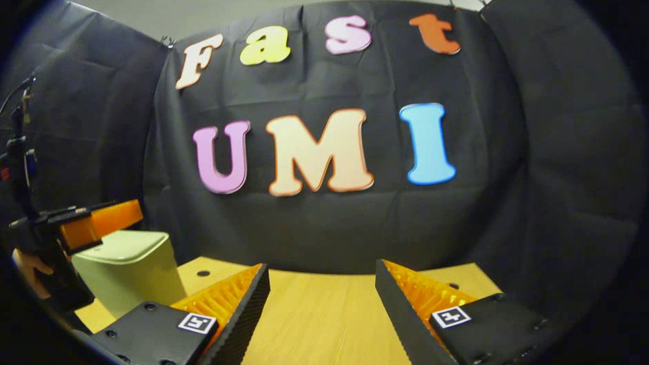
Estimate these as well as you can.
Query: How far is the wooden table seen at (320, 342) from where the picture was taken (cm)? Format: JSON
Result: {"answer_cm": 38.6}
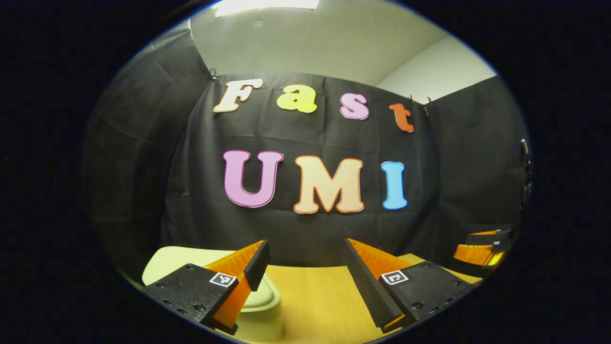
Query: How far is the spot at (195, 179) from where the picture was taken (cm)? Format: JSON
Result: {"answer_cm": 62.9}
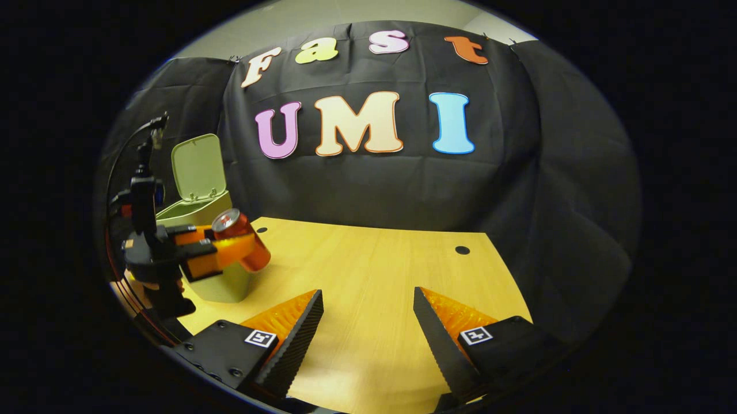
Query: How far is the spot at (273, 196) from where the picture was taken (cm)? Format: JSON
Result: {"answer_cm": 87.0}
